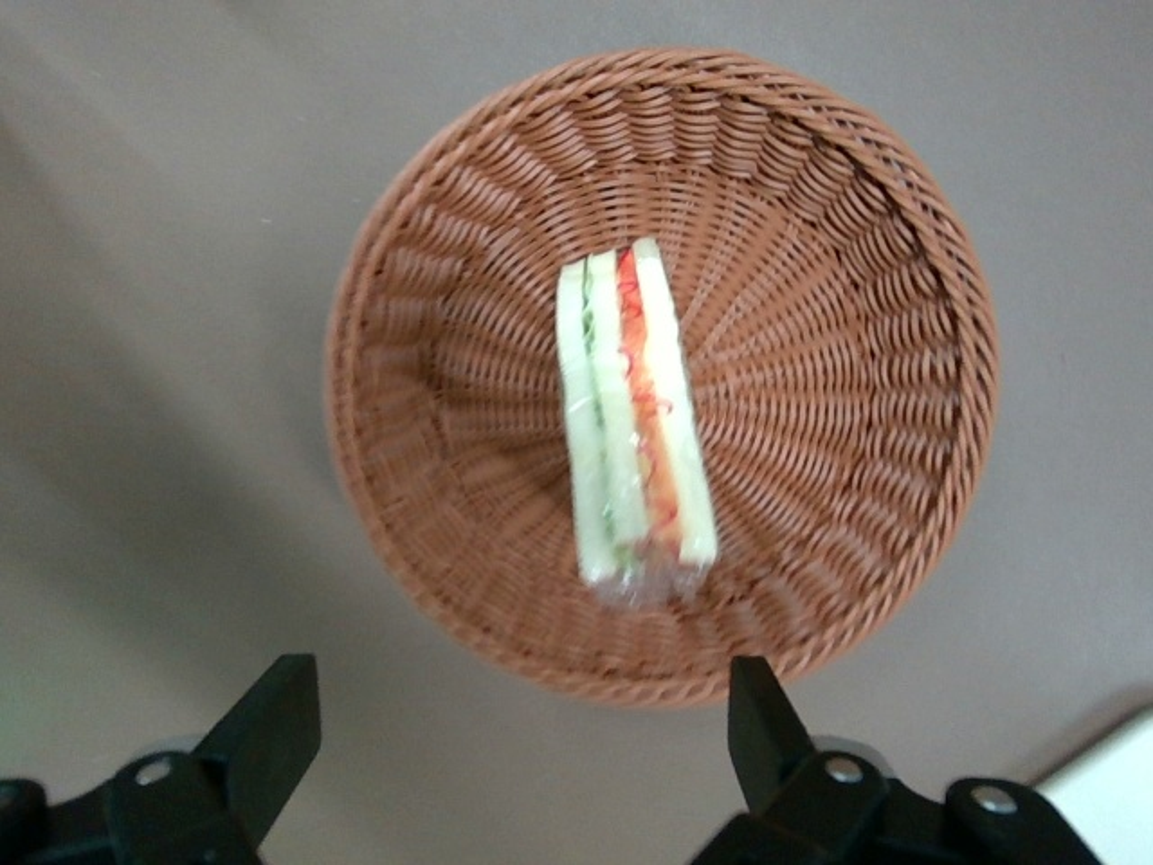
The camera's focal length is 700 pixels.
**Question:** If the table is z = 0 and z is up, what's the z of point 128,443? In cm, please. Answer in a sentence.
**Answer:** Its height is 0.0 centimetres.

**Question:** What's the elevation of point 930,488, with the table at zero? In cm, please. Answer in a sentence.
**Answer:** It's 5.1 centimetres up.

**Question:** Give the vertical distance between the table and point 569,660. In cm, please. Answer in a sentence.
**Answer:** Its height is 4.2 centimetres.

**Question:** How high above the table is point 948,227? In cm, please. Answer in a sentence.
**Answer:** It's 5.9 centimetres up.

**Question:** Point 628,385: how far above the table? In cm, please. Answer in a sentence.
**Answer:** Its height is 8.2 centimetres.

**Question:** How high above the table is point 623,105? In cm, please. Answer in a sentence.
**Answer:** It's 4.0 centimetres up.

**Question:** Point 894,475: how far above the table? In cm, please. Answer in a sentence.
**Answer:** It's 3.3 centimetres up.

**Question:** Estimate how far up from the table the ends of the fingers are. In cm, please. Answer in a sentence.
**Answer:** The drop is 21.1 centimetres.

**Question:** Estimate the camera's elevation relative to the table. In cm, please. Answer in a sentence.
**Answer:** The camera is at 35.7 centimetres.

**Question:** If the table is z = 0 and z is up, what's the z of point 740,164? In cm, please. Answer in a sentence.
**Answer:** Its height is 2.1 centimetres.

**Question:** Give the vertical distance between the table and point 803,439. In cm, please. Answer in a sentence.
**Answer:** It's 1.6 centimetres up.

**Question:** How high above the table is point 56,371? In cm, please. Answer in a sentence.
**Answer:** It's 0.0 centimetres up.

